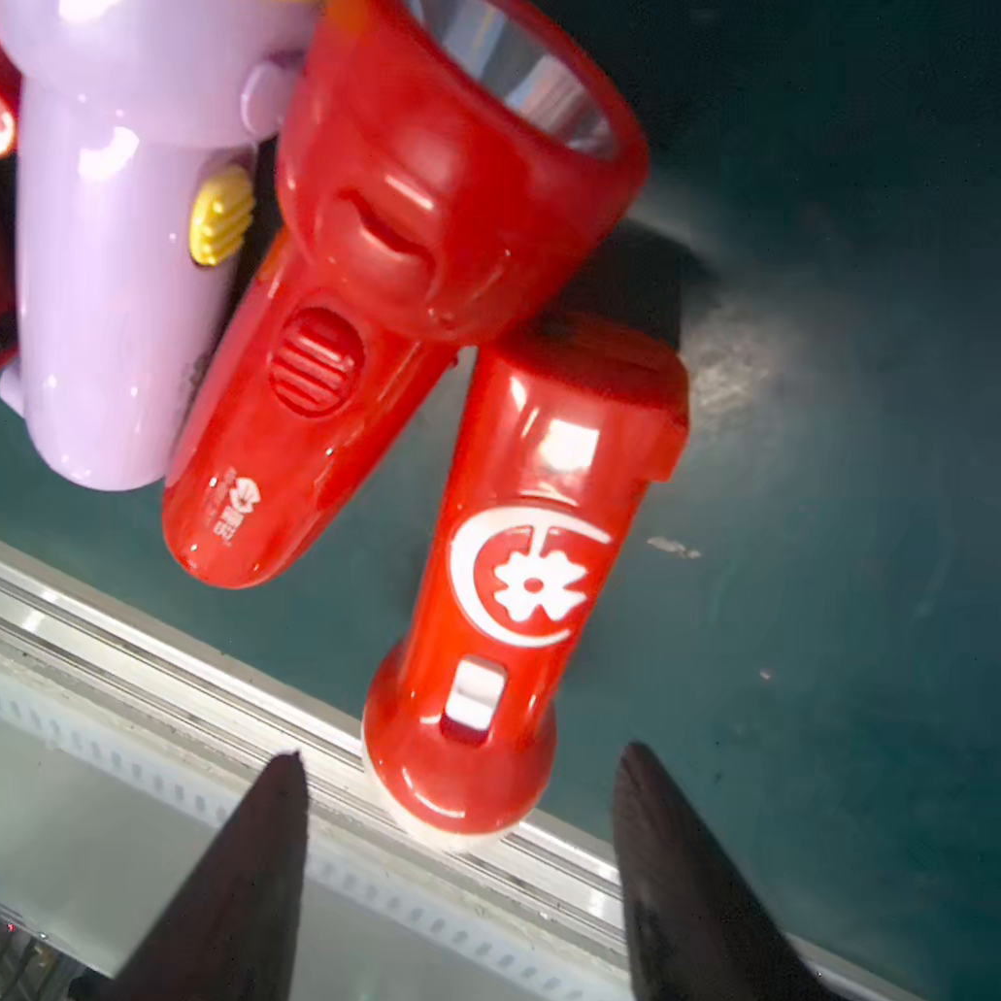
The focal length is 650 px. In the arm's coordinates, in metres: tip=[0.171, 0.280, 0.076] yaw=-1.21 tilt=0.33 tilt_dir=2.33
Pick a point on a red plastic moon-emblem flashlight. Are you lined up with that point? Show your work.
Red plastic moon-emblem flashlight: pixel (530, 562)
Spot straight below the gripper: (520, 626)
Error right in the picture ≈ 0.001 m
Error up in the picture ≈ 0.014 m
Picture right, in the arm's axes = (cos(yaw), sin(yaw)) = (cos(-1.21), sin(-1.21)) = (0.353, -0.936)
Picture up, in the arm's axes = (-sin(yaw), cos(yaw)) = (0.936, 0.353)
Move = error right × picture right + error up × picture up = 0.001 × (0.353, -0.936) + 0.014 × (0.936, 0.353) = (0.013, 0.004) m
Target = tip + move = (0.171, 0.280) + (0.013, 0.004) = (0.184, 0.284) m
Length of the move = √(0.013² + 0.004²) = 0.014 m
Lined up (within 0.02 m)? 0.014 < 0.02, so yes
